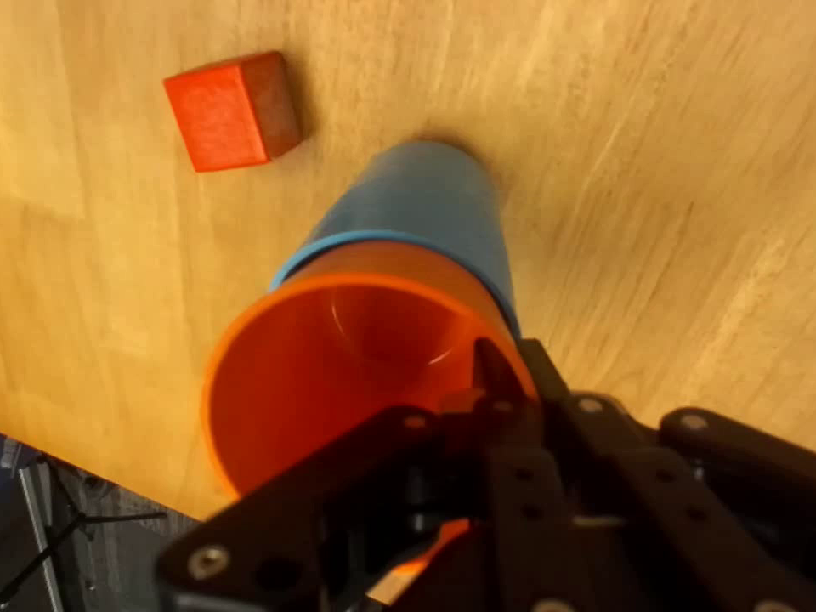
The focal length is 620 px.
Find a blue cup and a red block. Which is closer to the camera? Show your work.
Blue cup: at (419, 201), depth: about 17.1 cm
Red block: at (230, 99), depth: about 22.5 cm
Compare the depths: 17.1 < 22.5
Closer: blue cup
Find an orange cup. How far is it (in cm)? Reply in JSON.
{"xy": [351, 345], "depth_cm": 20.9}
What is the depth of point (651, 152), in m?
0.21
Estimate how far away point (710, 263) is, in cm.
22.6
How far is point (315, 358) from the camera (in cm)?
19.4
